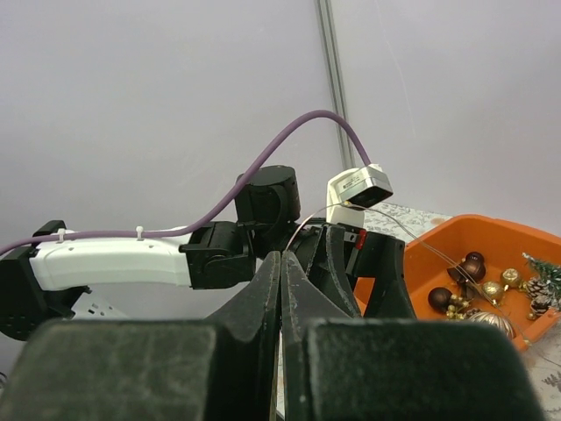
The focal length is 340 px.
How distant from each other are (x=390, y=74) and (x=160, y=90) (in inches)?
22.73

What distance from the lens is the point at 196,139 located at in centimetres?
78.4

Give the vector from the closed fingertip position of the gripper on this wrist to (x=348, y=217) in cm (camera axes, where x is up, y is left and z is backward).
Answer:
(1.7, -6.6, -19.3)

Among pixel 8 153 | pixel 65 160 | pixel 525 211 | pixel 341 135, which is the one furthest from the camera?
pixel 341 135

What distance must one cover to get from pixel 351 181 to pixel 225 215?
58.9 centimetres

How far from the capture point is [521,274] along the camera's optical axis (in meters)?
0.693

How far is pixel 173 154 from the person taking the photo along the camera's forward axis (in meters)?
0.755

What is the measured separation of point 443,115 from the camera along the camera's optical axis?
844 millimetres

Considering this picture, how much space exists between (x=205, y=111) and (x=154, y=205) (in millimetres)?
242

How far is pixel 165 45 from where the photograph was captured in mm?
698

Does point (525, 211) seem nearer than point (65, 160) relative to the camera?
No

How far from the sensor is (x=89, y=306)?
45.5 centimetres

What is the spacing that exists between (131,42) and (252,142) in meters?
0.344

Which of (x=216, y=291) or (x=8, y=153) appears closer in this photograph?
(x=8, y=153)

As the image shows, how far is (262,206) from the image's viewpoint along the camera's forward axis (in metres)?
0.367

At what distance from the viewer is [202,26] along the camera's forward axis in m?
0.740

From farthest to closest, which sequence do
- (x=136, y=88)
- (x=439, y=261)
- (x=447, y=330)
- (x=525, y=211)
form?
(x=525, y=211) → (x=439, y=261) → (x=136, y=88) → (x=447, y=330)

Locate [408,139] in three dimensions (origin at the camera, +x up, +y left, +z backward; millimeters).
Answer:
(209, -344, -950)

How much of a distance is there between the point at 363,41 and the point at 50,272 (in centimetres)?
87.9

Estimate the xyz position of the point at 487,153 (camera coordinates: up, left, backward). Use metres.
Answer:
(0.144, -0.488, -0.814)

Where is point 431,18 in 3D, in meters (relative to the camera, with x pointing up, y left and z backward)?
(0.439, -0.332, -0.762)

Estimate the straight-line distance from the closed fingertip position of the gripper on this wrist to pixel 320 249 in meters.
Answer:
0.149

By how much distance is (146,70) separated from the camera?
685 mm

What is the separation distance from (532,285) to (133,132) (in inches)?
32.71

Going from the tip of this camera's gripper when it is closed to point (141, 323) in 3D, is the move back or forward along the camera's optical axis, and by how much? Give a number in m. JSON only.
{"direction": "back", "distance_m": 0.115}

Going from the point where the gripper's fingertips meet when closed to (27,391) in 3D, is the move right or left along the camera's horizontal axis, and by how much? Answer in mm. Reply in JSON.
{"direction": "left", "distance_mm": 21}

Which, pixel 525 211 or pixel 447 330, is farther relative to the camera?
pixel 525 211
